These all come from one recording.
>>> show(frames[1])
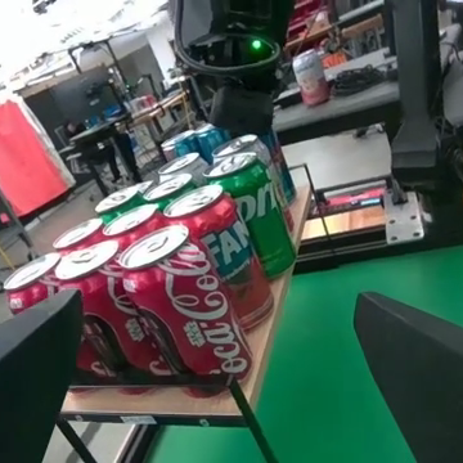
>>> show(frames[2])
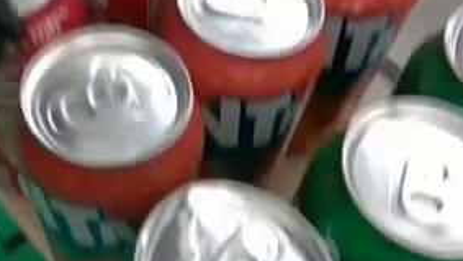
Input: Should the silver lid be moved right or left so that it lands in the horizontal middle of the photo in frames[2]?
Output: right
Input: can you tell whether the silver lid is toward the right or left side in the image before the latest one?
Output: left
